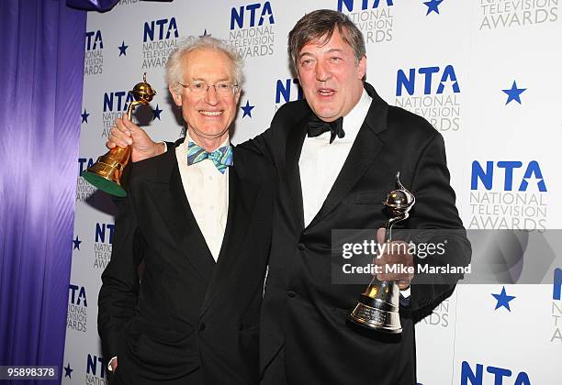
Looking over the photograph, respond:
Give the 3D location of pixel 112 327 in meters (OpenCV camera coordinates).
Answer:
(-0.75, 0.60, 2.44)

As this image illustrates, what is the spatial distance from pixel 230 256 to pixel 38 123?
2.83m

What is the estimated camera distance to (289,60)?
3.47m

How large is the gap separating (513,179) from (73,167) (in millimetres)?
3422

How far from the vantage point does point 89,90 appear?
456 cm

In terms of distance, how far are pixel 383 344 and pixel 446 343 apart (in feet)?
2.39

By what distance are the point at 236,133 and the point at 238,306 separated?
1669 millimetres

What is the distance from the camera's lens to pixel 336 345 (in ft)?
7.73

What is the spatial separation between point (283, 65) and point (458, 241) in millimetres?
1778

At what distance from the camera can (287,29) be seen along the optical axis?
348cm

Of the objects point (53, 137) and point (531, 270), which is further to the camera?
point (53, 137)

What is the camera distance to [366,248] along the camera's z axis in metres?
2.36

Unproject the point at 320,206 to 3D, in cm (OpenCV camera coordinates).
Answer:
(17, 6, 243)

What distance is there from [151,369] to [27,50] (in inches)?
122

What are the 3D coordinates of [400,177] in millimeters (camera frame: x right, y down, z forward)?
(508, -64, 2320)

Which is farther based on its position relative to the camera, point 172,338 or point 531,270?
point 531,270

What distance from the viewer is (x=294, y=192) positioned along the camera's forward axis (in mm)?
2428

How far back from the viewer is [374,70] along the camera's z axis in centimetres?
315

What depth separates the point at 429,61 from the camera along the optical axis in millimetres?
2951

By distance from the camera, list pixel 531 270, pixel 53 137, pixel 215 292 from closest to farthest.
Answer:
pixel 215 292 → pixel 531 270 → pixel 53 137

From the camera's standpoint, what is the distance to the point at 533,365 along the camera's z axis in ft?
8.66

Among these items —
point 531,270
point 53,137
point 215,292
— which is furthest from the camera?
point 53,137

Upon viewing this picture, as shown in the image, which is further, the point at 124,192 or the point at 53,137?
the point at 53,137
